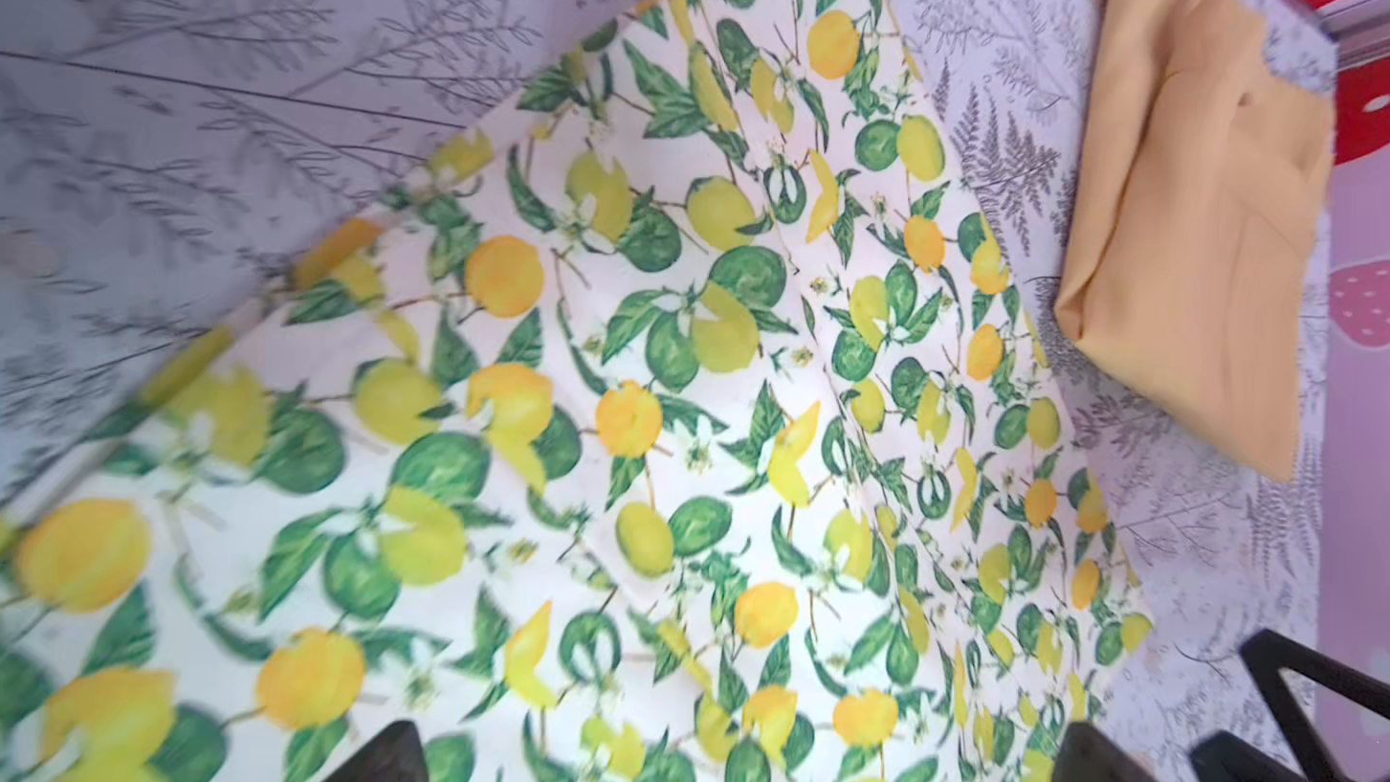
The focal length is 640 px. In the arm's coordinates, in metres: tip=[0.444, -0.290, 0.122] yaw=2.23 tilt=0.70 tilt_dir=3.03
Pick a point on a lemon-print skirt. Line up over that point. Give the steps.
Lemon-print skirt: at (620, 482)
Spot straight below the gripper: (546, 576)
Gap right in the picture ~ 0.023 m
Gap up in the picture ~ 0.024 m
Picture right, in the arm's axes = (cos(yaw), sin(yaw)) = (cos(2.23), sin(2.23)) = (-0.612, 0.790)
Picture up, in the arm's axes = (-sin(yaw), cos(yaw)) = (-0.790, -0.612)
Move = gap right * picture right + gap up * picture up = 0.023 * (-0.612, 0.790) + 0.024 * (-0.790, -0.612) = (-0.033, 0.003) m
New position = tip + move = (0.444, -0.290) + (-0.033, 0.003) = (0.411, -0.287) m
Distance to move = sqrt((-0.033)**2 + 0.003**2) = 0.033 m
Lined up to begin with (within 0.02 m)? 0.033 >= 0.02, so no
